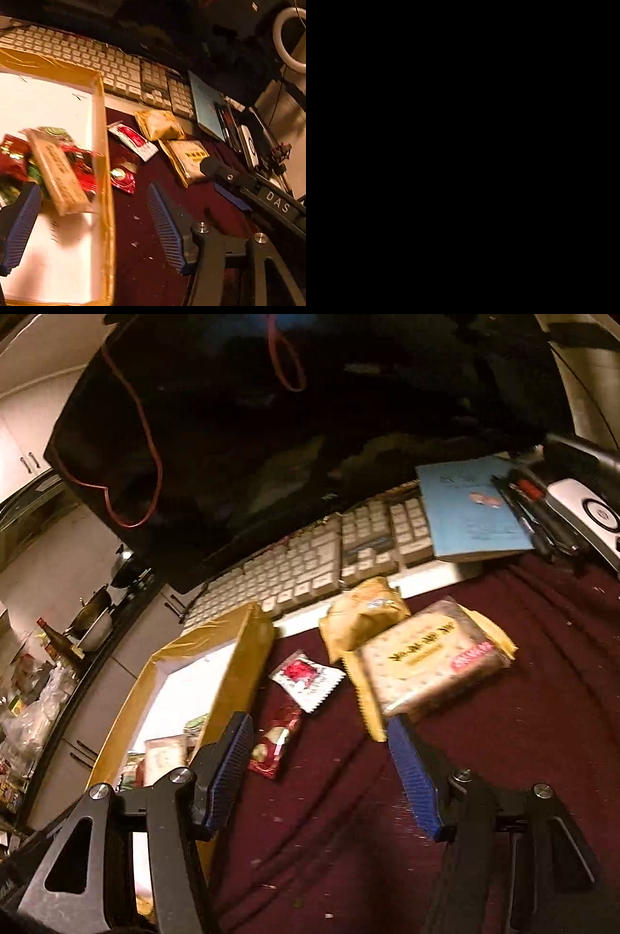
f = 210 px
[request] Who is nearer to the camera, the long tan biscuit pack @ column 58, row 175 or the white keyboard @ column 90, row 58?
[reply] the long tan biscuit pack
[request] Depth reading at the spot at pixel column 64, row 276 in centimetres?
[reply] 14.2cm
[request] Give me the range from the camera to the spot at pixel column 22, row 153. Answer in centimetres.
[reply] 15.4cm
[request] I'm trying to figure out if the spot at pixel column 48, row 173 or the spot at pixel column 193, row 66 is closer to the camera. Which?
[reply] the spot at pixel column 48, row 173
